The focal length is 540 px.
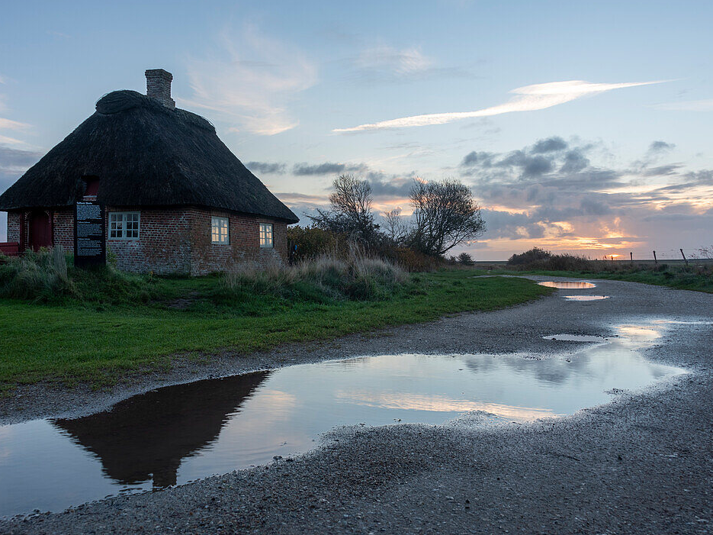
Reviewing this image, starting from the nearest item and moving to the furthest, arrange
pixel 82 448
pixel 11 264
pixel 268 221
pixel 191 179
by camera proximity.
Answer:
pixel 82 448
pixel 11 264
pixel 191 179
pixel 268 221

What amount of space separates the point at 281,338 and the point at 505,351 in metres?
4.10

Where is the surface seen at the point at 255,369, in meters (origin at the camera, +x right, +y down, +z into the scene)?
(-1.52, 1.53, 8.06)

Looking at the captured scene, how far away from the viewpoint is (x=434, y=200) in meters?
54.0

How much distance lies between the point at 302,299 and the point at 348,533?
12862 mm

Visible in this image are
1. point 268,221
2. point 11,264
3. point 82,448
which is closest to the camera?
point 82,448

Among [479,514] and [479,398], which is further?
[479,398]

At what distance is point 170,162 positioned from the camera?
21.9 m

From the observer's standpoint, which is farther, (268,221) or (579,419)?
(268,221)

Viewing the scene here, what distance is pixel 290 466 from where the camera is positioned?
4.27m

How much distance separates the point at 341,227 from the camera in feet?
142

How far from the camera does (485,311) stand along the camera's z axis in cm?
1594

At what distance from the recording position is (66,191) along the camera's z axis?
71.5 feet

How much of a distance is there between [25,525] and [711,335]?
1215 cm

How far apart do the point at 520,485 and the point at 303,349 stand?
19.8 feet

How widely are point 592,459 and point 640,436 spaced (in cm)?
90

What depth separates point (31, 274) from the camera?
45.6 feet

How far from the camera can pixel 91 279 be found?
48.7ft

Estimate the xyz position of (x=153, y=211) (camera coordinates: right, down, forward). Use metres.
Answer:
(-8.12, -2.22, 21.46)

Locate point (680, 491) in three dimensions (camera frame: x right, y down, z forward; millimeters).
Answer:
(2294, 1585, 3942)

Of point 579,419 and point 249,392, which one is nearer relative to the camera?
point 579,419

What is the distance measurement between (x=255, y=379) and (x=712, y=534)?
17.8ft

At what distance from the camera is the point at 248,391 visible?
678 cm
